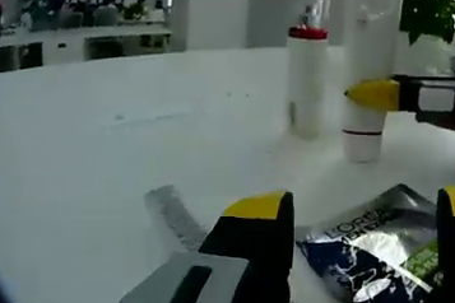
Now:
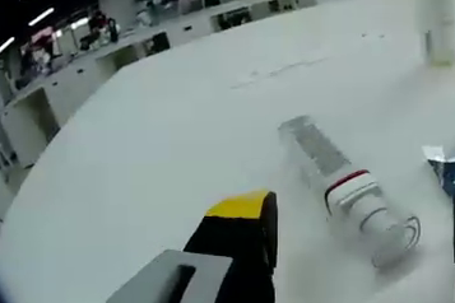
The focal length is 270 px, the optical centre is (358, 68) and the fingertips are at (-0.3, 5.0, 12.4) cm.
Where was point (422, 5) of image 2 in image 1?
[293, 76]
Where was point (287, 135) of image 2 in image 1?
[153, 205]
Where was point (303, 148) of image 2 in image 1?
[170, 224]
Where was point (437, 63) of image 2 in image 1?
[300, 136]
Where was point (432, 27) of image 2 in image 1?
[299, 100]
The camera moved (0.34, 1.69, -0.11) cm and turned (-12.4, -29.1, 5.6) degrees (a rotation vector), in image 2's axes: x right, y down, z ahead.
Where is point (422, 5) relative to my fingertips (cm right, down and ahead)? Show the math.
Same point in image 1: (293, 76)
Lens distortion: too large to triangulate
Estimated depth ≈ 30.0 cm
Right of the camera ≈ 7.4 cm
Down from the camera ≈ -7.3 cm
From the fingertips = (right, down, depth) - fingertips = (7.4, -7.3, 30.0) - (-0.3, 5.0, 12.4) = (7.7, -12.3, 17.6) cm
Is that point where the fingertips would close? no
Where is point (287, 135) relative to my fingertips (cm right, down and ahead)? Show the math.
Same point in image 1: (153, 205)
Lens distortion: too large to triangulate
Estimated depth ≈ 17.2 cm
Right of the camera ≈ -4.8 cm
Down from the camera ≈ 4.5 cm
From the fingertips = (right, down, depth) - fingertips = (-4.8, 4.5, 17.2) - (-0.3, 5.0, 12.4) = (-4.5, -0.5, 4.8) cm
Is that point where the fingertips would close? no
